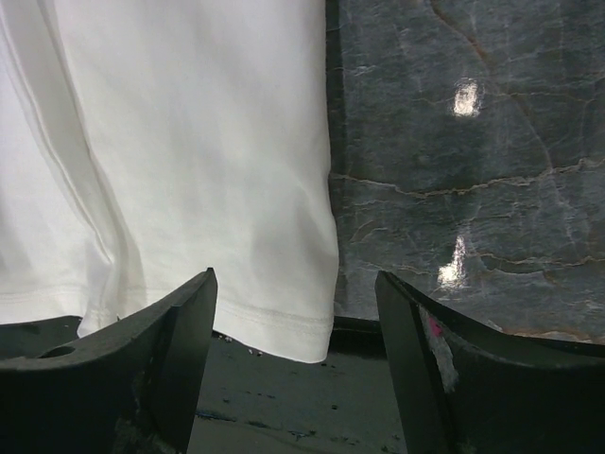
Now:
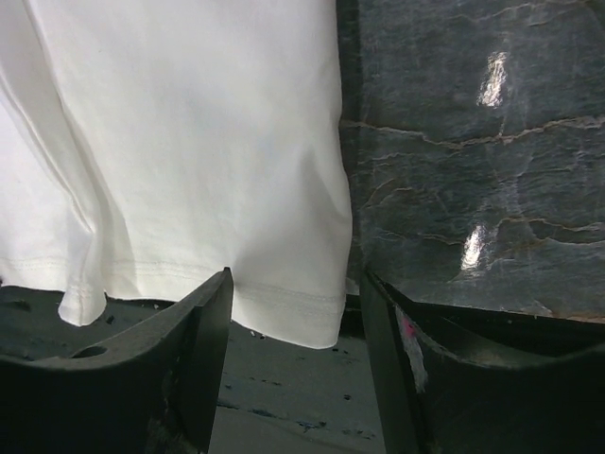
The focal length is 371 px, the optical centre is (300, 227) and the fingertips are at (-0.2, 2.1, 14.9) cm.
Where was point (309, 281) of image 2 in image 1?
[302, 305]
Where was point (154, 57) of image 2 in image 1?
[175, 119]
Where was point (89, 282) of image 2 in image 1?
[107, 307]
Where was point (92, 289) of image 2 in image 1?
[109, 313]
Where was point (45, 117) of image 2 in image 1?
[77, 165]
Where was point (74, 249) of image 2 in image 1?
[93, 277]
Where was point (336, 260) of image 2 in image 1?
[325, 286]
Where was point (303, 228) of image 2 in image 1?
[297, 259]
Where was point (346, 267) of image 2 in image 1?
[334, 292]
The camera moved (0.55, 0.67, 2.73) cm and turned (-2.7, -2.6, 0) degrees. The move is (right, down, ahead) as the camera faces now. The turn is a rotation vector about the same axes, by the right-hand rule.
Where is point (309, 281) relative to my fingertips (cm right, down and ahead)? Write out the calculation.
In image 1: (302, 305)
Lens distortion: small
Corrected for the turn = (302, 305) rotated by (2.7, 2.6, 0) degrees = (319, 287)
Parallax in x = 319 - 309 = 10 px
Pixels from centre = 319 - 300 = 19 px
Depth = (focal length * move right - pixels from centre * move ahead) / parallax = (371 * 0.55 - 19 * 2.73) / 10 = (204.05 - 51.87) / 10 = 152.18 / 10 = 15.2 cm
Right of the camera = (x - centre x) * depth / focal length = (309 - 300) * 15.2 / 371 = 0.4 cm
Down from the camera = (y - centre y) * depth / focal length = (281 - 227) * 15.2 / 371 = 2.2 cm
Offset = (right, down, depth) - fingertips = (0.4, 2.2, 15.2) - (-0.2, 2.1, 14.9) = (0.6, 0.1, 0.3) cm
Would the fingertips close on that exact spot? yes
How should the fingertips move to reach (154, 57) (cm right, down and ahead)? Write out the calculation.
In image 1: (175, 119)
Lens distortion: small
Corrected for the turn = (175, 119) rotated by (2.7, 2.6, 0) degrees = (192, 101)
Parallax in y = 101 - 57 = 44 px
Pixels from centre = 101 - 227 = -126 px
Depth = (focal length * move down - pixels from centre * move ahead) / parallax = (371 * 0.67 - (-126) * 2.73) / 44 = (248.57 - (-343.98)) / 44 = 592.55 / 44 = 13.5 cm
Right of the camera = (x - centre x) * depth / focal length = (154 - 300) * 13.5 / 371 = -5.3 cm
Down from the camera = (y - centre y) * depth / focal length = (57 - 227) * 13.5 / 371 = -6.2 cm
Offset = (right, down, depth) - fingertips = (-5.3, -6.2, 13.5) - (-0.2, 2.1, 14.9) = (-5.1, -8.3, -1.4) cm
Would the fingertips close on that exact spot? no
